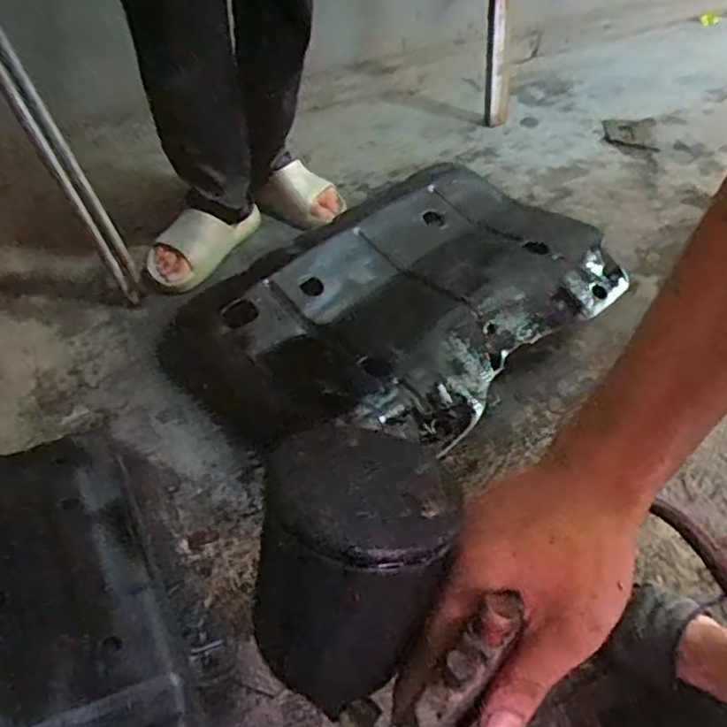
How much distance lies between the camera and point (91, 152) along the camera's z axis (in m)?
1.44

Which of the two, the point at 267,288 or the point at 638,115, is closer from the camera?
the point at 267,288

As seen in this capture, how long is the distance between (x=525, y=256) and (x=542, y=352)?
17.1 cm

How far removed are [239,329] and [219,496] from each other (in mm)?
238

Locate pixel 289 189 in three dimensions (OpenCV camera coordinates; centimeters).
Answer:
(-14.1, -33.2, 129.4)

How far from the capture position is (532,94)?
1696mm

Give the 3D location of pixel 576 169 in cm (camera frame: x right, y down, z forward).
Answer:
(46.0, -42.0, 146.6)

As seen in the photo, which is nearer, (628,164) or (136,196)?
(136,196)

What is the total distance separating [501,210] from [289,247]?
0.41m

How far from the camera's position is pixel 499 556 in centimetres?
28.5

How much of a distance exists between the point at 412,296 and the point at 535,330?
7.77 inches

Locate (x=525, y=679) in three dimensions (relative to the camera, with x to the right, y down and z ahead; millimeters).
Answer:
(68, 133, 286)

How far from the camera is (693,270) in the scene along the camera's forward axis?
33.1cm

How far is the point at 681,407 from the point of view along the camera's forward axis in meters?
0.31

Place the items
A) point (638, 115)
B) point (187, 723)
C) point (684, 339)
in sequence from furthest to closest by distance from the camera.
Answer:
point (638, 115), point (187, 723), point (684, 339)

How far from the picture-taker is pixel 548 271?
43.37 inches

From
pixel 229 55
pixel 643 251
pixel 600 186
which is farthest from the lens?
pixel 600 186

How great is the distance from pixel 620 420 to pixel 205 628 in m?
0.62

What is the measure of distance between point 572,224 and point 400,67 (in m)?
0.71

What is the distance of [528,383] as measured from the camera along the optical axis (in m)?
1.05

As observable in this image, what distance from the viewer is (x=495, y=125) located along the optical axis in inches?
63.09

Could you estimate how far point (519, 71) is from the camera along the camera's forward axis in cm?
174.3

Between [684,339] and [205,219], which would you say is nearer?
[684,339]
